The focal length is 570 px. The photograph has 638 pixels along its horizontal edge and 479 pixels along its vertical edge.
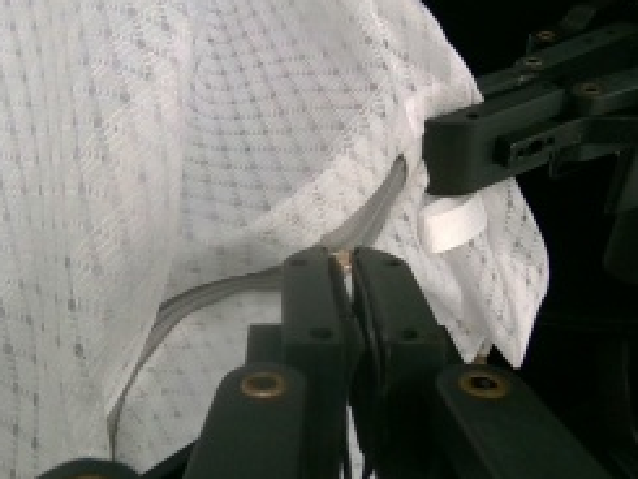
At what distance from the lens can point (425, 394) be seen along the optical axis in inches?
3.12

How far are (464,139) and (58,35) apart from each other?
0.121 metres

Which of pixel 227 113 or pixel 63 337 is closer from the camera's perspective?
pixel 63 337

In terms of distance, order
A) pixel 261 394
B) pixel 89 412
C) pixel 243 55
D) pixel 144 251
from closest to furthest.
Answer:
pixel 261 394 < pixel 89 412 < pixel 144 251 < pixel 243 55

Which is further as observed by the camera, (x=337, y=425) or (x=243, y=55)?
(x=243, y=55)

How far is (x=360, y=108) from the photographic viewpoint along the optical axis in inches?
6.78

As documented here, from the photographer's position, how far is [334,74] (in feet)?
0.586

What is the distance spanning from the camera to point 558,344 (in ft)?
1.205

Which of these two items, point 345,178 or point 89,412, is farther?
point 345,178

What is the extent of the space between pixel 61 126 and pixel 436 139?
0.356ft

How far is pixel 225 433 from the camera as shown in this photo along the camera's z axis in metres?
0.061

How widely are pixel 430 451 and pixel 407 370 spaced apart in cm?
1.1

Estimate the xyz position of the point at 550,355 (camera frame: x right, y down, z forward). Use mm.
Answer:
(148, 75, 368)

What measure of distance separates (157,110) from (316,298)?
9.5 centimetres

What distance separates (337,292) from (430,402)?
3.0cm

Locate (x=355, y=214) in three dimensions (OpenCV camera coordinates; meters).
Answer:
(0.011, -0.007, 0.171)

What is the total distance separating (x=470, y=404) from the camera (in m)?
0.068

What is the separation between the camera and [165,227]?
0.530ft

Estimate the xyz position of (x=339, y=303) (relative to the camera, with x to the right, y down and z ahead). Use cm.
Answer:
(0.3, 1.1, 9.6)

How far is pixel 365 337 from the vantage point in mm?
89

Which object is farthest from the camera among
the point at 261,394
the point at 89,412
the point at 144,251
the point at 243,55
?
the point at 243,55

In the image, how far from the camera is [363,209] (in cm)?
17.2

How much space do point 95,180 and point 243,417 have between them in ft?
0.353
